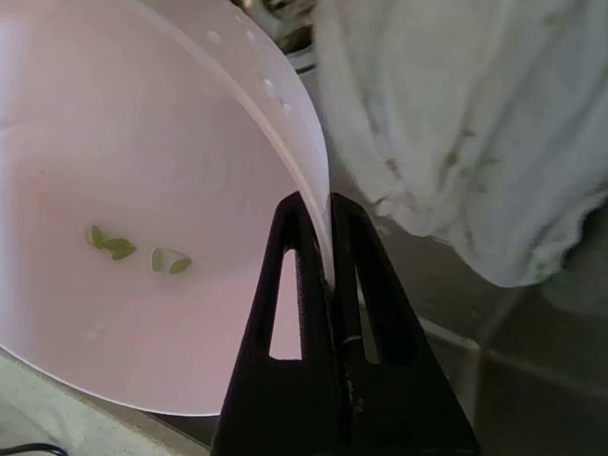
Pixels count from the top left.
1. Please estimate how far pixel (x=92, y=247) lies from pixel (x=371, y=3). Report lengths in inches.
9.5 in.
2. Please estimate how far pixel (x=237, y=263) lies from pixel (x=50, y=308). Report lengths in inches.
3.0 in.
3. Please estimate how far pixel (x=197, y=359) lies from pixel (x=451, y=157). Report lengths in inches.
9.8 in.
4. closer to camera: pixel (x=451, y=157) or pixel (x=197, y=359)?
Pixel (x=197, y=359).
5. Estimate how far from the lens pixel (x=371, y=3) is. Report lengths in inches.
13.1 in.
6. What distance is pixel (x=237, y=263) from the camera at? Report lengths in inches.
7.7 in.
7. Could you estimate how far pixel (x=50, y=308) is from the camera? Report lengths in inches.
7.5 in.
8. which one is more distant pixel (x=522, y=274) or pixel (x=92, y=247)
Pixel (x=522, y=274).
